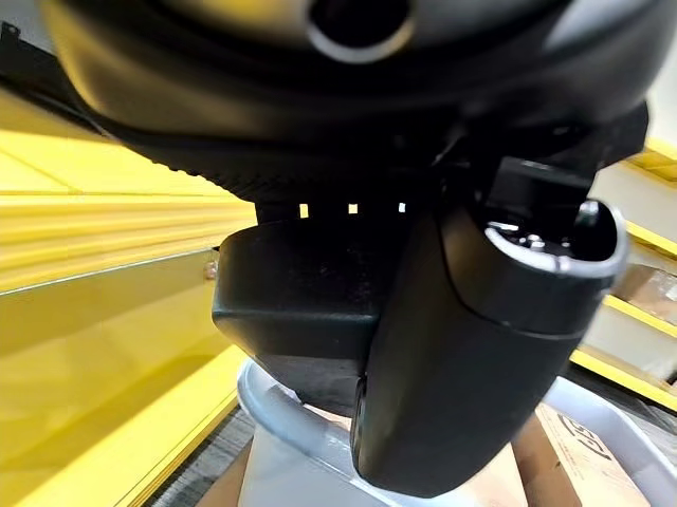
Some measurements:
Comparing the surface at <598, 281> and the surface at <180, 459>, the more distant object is the surface at <180, 459>.
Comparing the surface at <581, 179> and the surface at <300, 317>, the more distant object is the surface at <300, 317>.
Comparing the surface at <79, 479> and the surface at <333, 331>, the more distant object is the surface at <79, 479>.
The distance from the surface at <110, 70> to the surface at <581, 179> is 73 mm.
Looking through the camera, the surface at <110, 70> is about 45 mm away.
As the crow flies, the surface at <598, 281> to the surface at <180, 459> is 641 mm.
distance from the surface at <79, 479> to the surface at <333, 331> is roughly 572 mm
